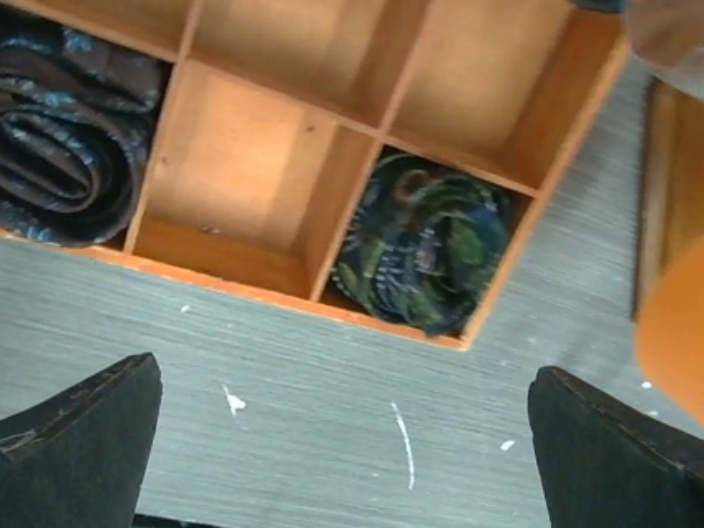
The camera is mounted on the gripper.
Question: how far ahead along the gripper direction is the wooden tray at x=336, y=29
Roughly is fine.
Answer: around 19 cm

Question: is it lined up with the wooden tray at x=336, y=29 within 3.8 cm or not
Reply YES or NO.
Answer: YES

